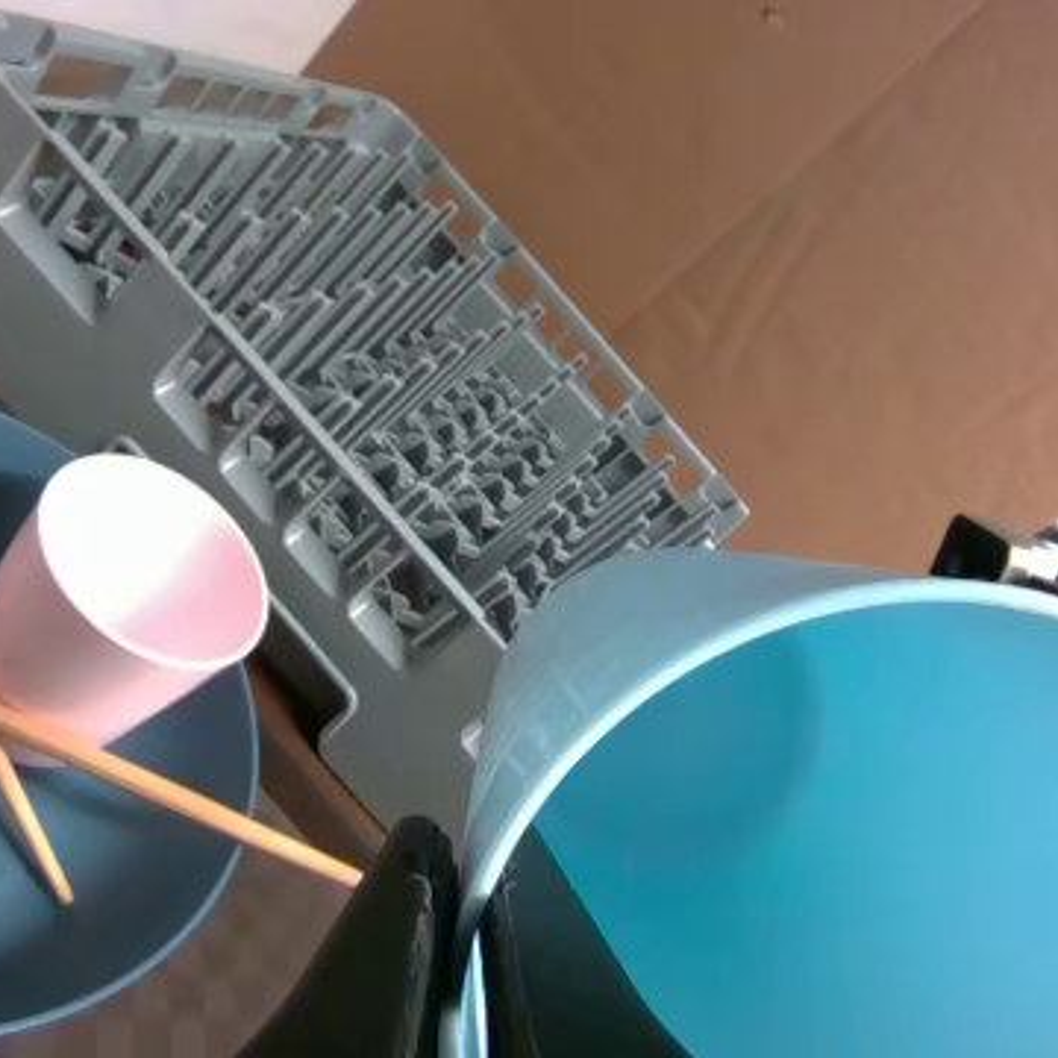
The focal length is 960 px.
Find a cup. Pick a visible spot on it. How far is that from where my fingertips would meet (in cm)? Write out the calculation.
Where the fingertips would meet: at (447, 867), depth ~ 9.5 cm
Cup: at (60, 665), depth ~ 26.2 cm
Forward = object depth - fingertip depth = 26.2 - 9.5 = 16.7 cm
Right of the fingertips ~ -10.8 cm
Down from the fingertips ~ 0.4 cm
Distance = sqrt(forward**2 + right**2 + down**2) = sqrt(16.7**2 + (-10.8)**2 + 0.4**2) = 19.9 cm
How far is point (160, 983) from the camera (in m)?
0.298
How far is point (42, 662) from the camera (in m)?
0.264
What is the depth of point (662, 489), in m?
0.800
